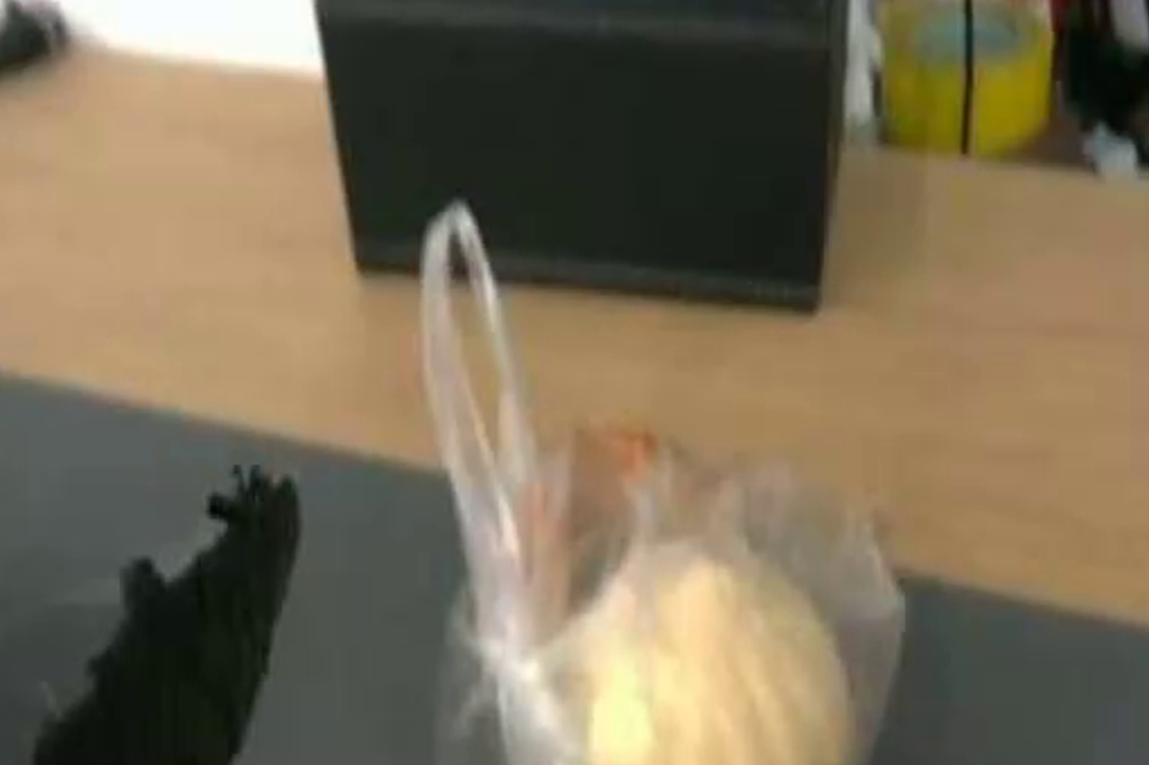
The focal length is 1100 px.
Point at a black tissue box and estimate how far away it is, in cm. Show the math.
Pixel: (635, 120)
Opposite edges: (327, 73), (841, 104)
Size in the image = √((841 − 327)² + (104 − 73)²) = 515 px
Actual size ≈ 20.3 cm
Distance = focal length × actual size / size in the image = 1100 × 20.3 / 515 = 43.4 cm
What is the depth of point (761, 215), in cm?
43.0
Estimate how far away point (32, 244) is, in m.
0.506
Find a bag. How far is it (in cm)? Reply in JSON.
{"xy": [673, 646], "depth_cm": 25.9}
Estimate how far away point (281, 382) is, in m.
0.428
